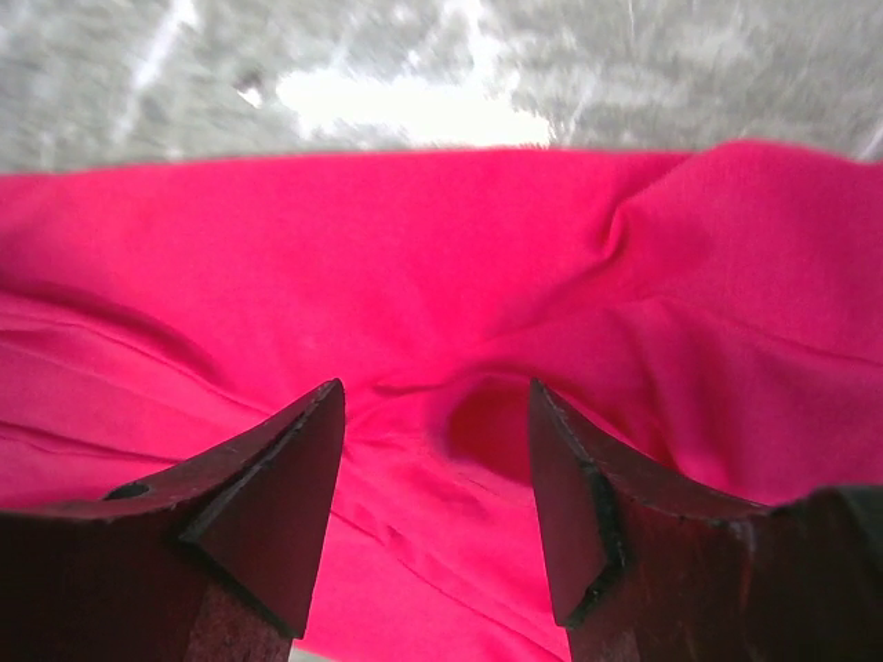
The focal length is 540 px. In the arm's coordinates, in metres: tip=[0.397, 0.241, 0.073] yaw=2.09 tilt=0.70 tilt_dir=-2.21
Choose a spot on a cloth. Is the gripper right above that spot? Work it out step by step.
Cloth: pixel (414, 248)
Going straight down, the gripper lands at: (480, 351)
Gap right in the picture ~ -0.026 m
Gap up in the picture ~ 0.035 m
Picture right, in the arm's axes = (cos(yaw), sin(yaw)) = (cos(2.09), sin(2.09)) = (-0.496, 0.868)
Picture up, in the arm's axes = (-sin(yaw), cos(yaw)) = (-0.868, -0.496)
Move = gap right * picture right + gap up * picture up = -0.026 * (-0.496, 0.868) + 0.035 * (-0.868, -0.496) = (-0.017, -0.040) m
New position = tip + move = (0.397, 0.241) + (-0.017, -0.040) = (0.380, 0.201) m
Length of the move = sqrt((-0.017)**2 + (-0.040)**2) = 0.043 m
Lined up (within 0.02 m)? 0.043 >= 0.02, so no
